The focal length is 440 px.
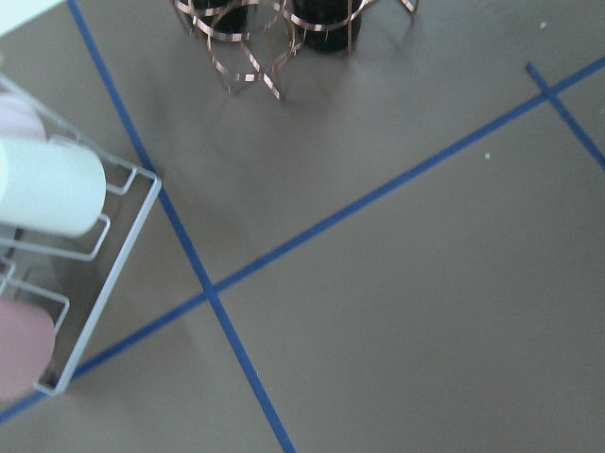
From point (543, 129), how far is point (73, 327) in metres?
0.511

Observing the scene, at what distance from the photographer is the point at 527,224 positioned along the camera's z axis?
42.8cm

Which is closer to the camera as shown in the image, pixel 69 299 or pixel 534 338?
pixel 534 338

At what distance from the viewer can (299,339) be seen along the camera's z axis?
41.9 centimetres

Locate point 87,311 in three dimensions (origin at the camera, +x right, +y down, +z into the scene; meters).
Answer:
(-0.213, 0.082, 0.434)

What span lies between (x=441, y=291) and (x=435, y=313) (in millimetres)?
23

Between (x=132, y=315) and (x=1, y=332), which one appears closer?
(x=1, y=332)

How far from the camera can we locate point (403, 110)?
463 millimetres

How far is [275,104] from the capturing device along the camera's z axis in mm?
475

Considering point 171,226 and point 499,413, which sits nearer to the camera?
point 499,413

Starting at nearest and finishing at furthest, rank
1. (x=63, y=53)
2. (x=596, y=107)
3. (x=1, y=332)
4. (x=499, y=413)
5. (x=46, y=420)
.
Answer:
(x=1, y=332)
(x=499, y=413)
(x=46, y=420)
(x=596, y=107)
(x=63, y=53)

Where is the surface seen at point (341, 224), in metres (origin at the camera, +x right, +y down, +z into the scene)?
(0.039, -0.005, 0.441)

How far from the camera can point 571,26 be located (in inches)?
18.51

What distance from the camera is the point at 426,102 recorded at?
1.520 feet

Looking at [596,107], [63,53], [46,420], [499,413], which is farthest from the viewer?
[63,53]

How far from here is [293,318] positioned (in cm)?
42.4

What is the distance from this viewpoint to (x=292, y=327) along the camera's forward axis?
16.62 inches

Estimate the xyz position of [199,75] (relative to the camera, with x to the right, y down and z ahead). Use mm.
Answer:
(-115, -171, 490)

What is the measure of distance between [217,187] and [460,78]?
0.281m

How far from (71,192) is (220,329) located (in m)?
0.182

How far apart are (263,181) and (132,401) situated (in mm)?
248

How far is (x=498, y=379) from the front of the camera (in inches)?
15.70

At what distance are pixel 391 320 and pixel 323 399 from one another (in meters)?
0.097
